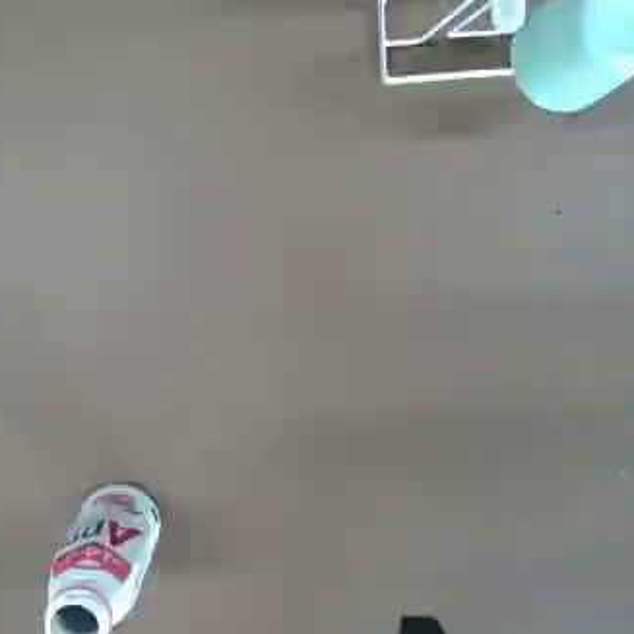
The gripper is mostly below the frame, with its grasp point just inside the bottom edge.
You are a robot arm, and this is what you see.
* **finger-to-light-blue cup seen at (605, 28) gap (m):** 0.432
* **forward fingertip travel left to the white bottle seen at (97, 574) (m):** 0.304
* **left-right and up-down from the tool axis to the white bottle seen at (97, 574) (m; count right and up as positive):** -0.077, -0.110
